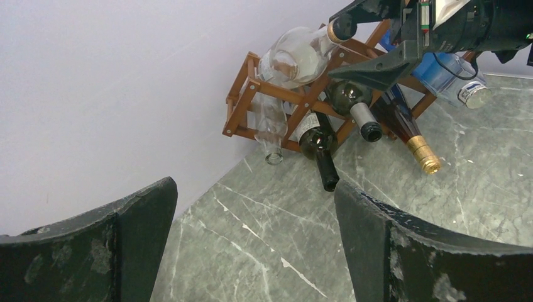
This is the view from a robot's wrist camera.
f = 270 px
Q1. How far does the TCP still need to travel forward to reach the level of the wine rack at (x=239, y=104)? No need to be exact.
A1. 291 millimetres

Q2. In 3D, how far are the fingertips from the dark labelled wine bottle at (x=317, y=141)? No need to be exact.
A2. 369 millimetres

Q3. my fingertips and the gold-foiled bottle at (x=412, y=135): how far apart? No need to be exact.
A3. 403 millimetres

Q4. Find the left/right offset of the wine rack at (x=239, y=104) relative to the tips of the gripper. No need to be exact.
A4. 44 millimetres left

